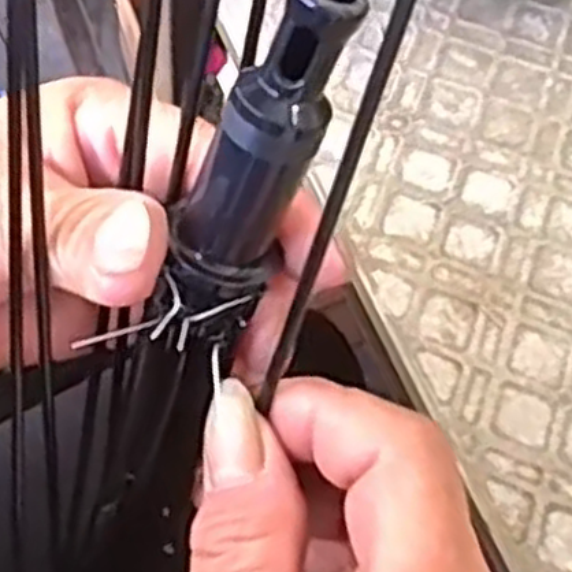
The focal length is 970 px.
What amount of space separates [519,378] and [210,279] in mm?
157

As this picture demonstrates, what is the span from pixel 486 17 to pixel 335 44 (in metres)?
0.237

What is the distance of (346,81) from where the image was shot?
353mm

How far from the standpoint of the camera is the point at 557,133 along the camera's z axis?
353 millimetres

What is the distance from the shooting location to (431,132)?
0.347 meters

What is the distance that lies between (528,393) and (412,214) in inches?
2.69

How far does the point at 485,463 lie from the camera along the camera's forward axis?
301 millimetres

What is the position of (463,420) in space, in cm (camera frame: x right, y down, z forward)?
(5.3, 3.9, 30.5)

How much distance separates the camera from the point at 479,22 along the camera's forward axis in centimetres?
37.2

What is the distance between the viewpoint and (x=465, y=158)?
34.4 centimetres

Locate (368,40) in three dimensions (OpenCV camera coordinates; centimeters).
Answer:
(3.2, -9.3, 36.4)

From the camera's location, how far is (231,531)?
0.622 feet

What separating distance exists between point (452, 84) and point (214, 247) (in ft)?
0.643

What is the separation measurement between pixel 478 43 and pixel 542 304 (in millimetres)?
107

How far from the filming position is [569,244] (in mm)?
335

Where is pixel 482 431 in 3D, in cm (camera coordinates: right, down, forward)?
(5.8, 4.2, 30.5)

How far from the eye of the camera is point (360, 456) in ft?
0.599

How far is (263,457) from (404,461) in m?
0.030
